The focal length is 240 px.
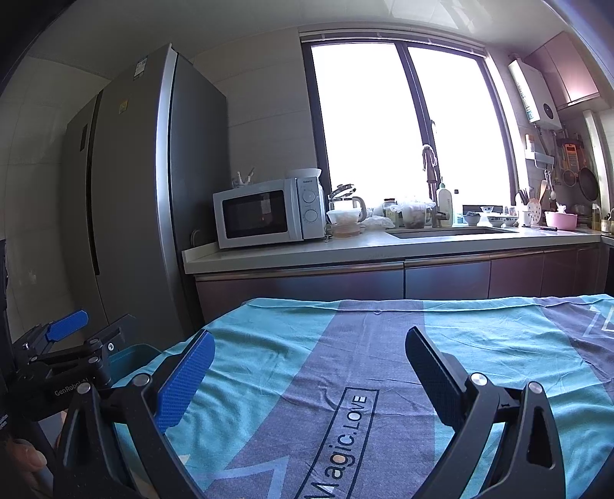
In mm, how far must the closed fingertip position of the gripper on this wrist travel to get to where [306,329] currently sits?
285

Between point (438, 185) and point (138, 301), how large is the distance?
1547 millimetres

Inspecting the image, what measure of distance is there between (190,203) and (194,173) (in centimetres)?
14.8

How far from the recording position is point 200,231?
0.931m

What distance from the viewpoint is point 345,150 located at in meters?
1.282

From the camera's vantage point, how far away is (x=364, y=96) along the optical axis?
118.9 cm

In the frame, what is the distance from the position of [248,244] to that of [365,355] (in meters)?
0.756

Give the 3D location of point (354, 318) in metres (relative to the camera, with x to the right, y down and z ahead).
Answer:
(0.082, 0.097, 0.421)

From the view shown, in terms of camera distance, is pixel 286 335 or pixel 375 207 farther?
pixel 375 207

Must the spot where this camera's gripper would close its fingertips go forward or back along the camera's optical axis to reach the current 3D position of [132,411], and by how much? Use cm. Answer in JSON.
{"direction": "back", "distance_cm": 8.3}

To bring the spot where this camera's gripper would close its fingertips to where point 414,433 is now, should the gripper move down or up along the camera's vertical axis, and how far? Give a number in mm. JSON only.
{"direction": "down", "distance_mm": 119}

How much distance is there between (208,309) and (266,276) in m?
0.280

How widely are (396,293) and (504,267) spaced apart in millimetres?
443

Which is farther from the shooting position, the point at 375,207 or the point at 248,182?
the point at 375,207

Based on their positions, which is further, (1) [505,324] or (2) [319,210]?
(2) [319,210]

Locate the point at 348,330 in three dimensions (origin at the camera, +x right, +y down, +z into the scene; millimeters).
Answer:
(67, 110, 385)

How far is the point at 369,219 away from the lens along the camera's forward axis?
3.894ft

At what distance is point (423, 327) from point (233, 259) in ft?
2.011

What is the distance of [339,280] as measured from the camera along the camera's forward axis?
0.725 meters

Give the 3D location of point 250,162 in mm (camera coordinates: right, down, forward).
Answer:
(-337, -595, 1236)

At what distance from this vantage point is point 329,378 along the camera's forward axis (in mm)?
268

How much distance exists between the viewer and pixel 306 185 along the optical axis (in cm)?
88.2

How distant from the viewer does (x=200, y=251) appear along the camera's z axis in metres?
0.880

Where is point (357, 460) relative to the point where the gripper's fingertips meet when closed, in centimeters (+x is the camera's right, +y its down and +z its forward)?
(4.0, 12.9, 1.8)

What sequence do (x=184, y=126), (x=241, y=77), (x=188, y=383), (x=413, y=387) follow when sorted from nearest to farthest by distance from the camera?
(x=188, y=383), (x=413, y=387), (x=184, y=126), (x=241, y=77)

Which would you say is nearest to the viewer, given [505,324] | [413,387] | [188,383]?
[188,383]

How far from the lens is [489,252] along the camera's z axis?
64.5cm
